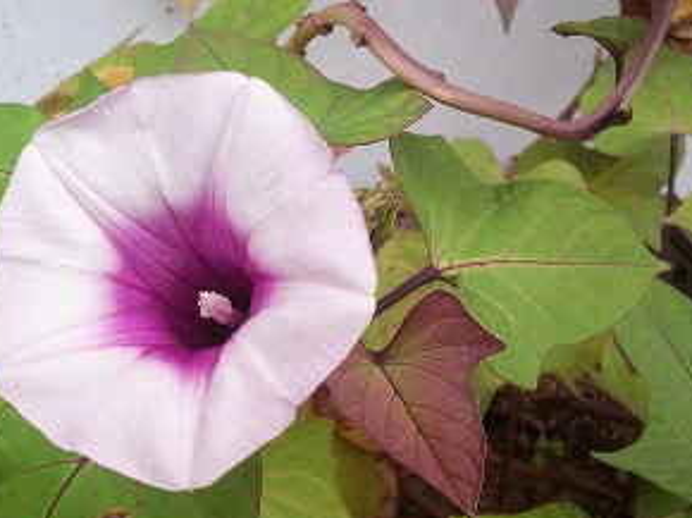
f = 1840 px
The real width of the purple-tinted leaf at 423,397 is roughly 3 cm.
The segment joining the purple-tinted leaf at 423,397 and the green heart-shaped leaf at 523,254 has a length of 4 cm.
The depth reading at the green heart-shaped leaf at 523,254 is 30 cm.
